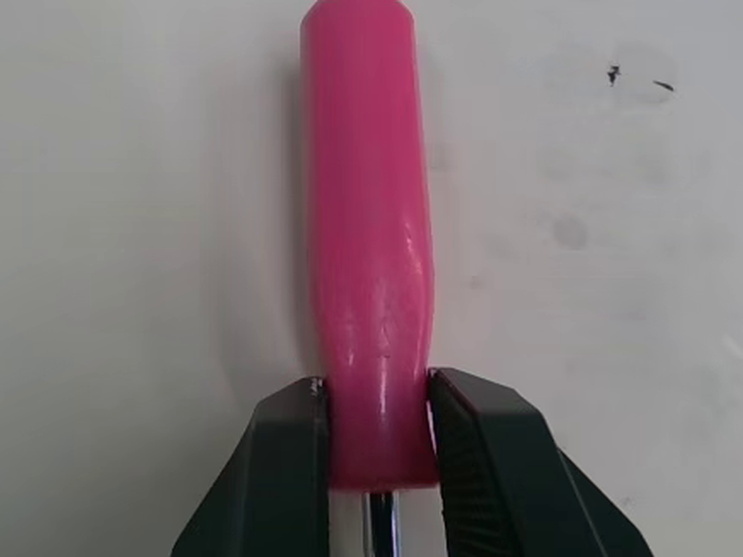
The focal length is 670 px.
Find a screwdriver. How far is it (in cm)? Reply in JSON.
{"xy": [370, 176], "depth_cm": 10.1}
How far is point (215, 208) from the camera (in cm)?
11.9
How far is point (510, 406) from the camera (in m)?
0.080
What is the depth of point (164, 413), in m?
0.108
